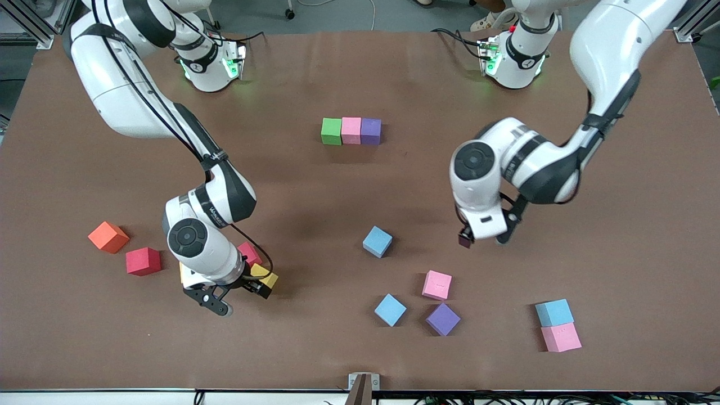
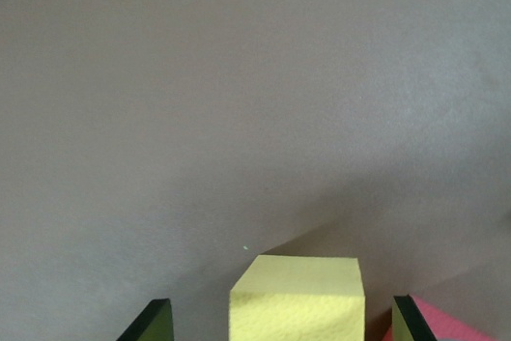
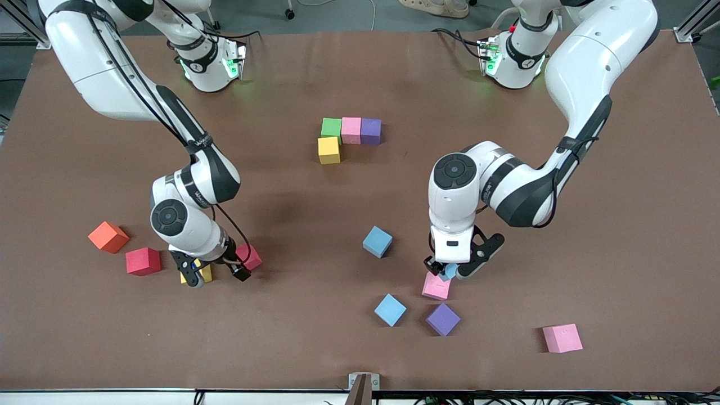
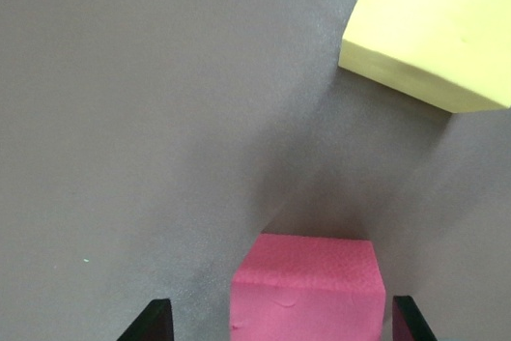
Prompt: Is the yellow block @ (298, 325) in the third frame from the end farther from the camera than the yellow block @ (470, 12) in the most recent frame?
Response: Yes.

